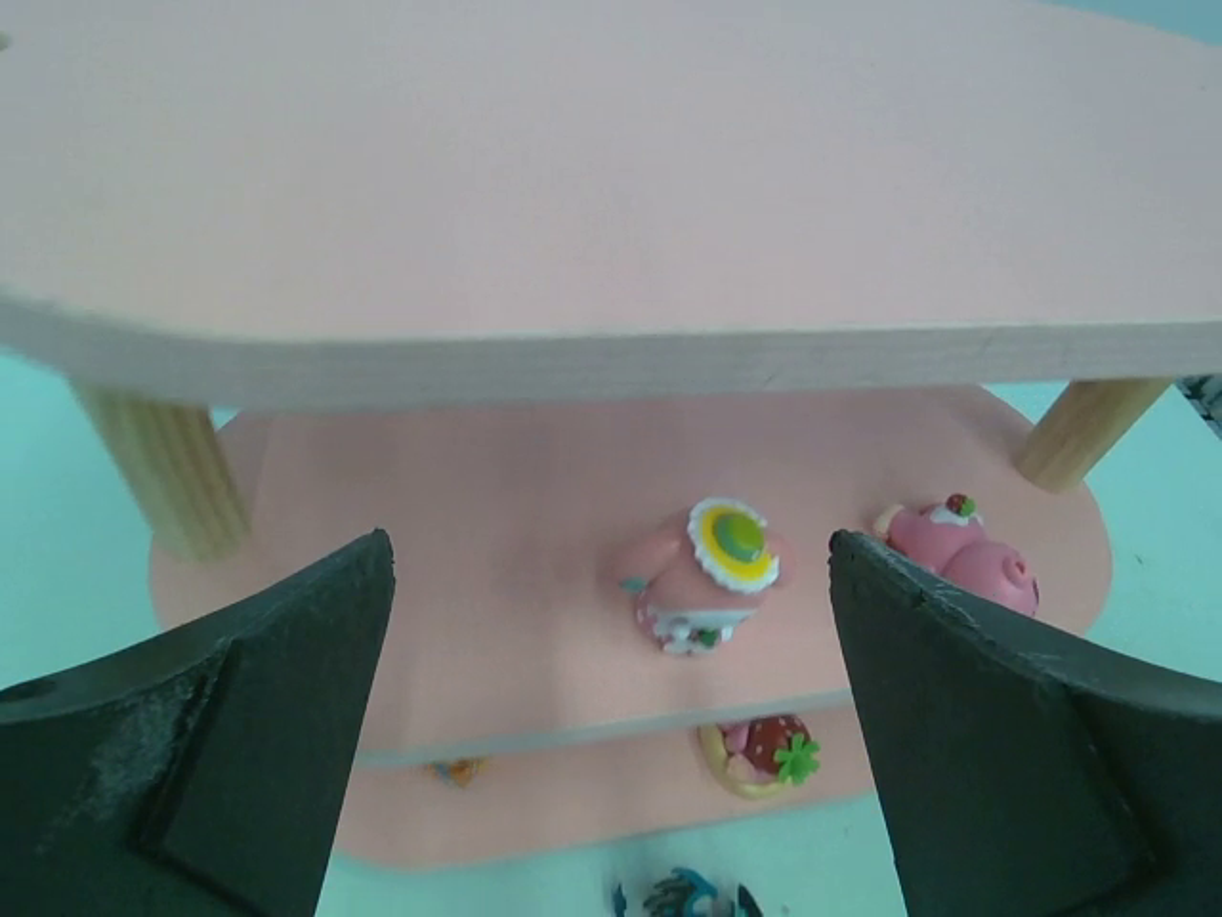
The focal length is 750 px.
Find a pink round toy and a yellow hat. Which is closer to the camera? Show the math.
Pink round toy: pixel (955, 554), depth ≈ 27.9 cm
Yellow hat: pixel (734, 543), depth ≈ 22.7 cm
Comparison: 22.7 < 27.9
Closer: yellow hat
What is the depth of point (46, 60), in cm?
15.0
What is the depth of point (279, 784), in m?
0.100
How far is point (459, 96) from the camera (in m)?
0.166
